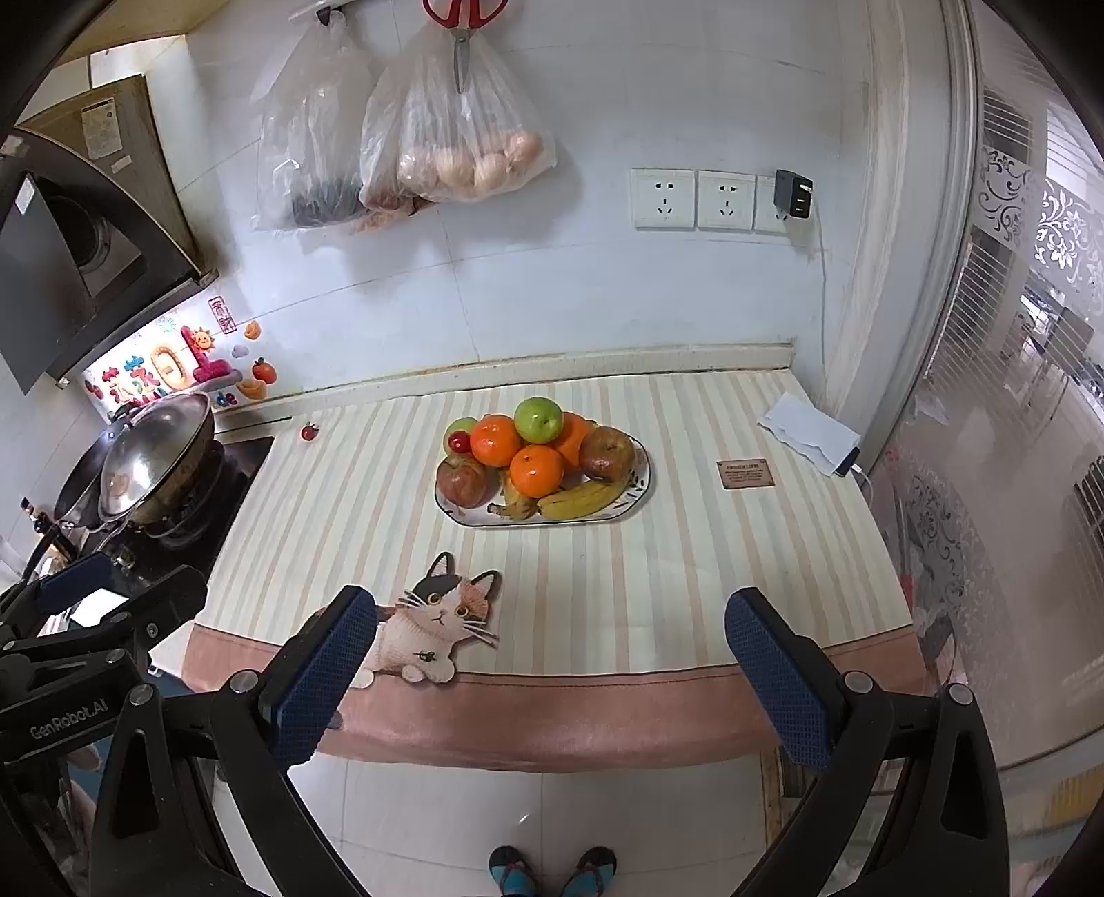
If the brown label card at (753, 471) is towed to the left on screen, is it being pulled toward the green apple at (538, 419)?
Yes

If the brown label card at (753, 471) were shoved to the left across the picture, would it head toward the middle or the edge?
The middle

